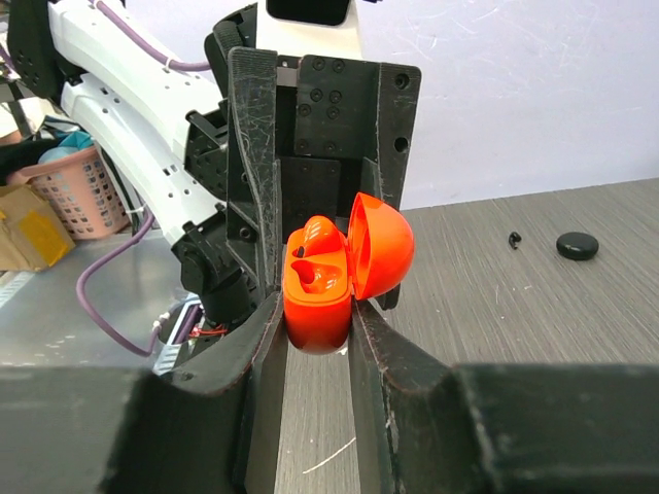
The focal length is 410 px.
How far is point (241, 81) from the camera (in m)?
0.183
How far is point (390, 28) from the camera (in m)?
0.616
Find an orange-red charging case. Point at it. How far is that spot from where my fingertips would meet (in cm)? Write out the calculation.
Where the fingertips would meet: at (318, 300), depth ≈ 14.9 cm
Orange-red charging case: at (331, 268), depth ≈ 12.6 cm
Ahead = object depth − fingertip depth = 12.6 − 14.9 = -2.3 cm
Right of the fingertips ≈ 0.4 cm
Down from the fingertips ≈ -1.3 cm
Straight-line distance = √(ahead² + right² + down²) = √((-2.3)² + 0.4² + (-1.3)²) = 2.7 cm
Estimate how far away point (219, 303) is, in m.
0.492
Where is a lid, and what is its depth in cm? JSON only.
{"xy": [381, 237], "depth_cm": 11.5}
